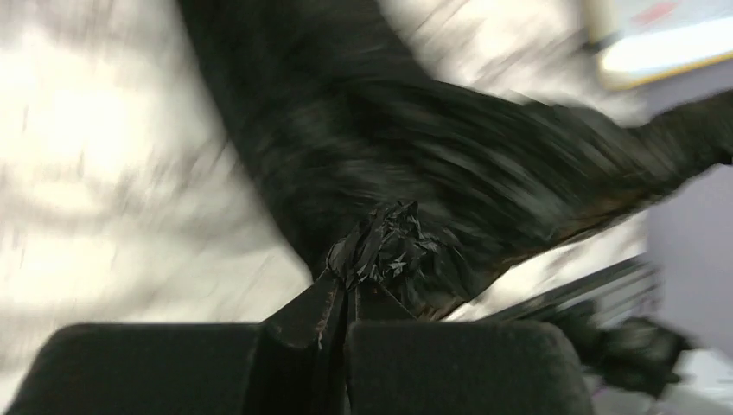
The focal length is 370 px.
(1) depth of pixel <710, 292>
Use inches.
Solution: about 25.3 inches
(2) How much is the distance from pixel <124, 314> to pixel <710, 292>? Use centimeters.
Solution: about 85.7 centimeters
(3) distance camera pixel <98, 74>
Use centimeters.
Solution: about 25.1 centimeters
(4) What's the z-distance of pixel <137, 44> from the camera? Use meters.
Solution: about 0.263 meters
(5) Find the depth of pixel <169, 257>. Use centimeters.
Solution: about 27.9 centimeters
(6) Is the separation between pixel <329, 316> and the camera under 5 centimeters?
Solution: nope
